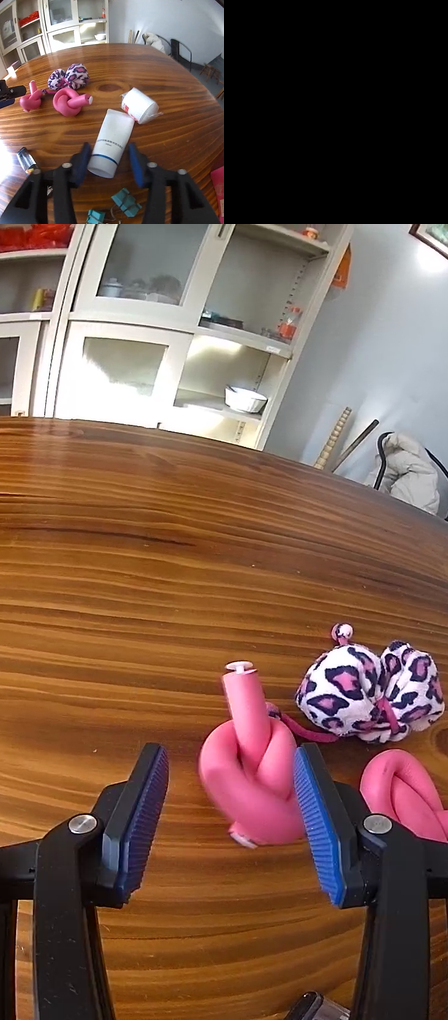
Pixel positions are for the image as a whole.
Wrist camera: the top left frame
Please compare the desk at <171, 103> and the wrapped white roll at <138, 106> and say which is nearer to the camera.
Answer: The wrapped white roll, I think.
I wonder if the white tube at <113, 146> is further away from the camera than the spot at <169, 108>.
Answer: No
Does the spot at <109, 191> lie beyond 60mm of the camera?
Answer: Yes
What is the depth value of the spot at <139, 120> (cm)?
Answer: About 14.2cm from the camera.
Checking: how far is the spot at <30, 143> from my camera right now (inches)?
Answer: Close to 5.0in.
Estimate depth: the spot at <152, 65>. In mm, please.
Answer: Maybe 308mm.
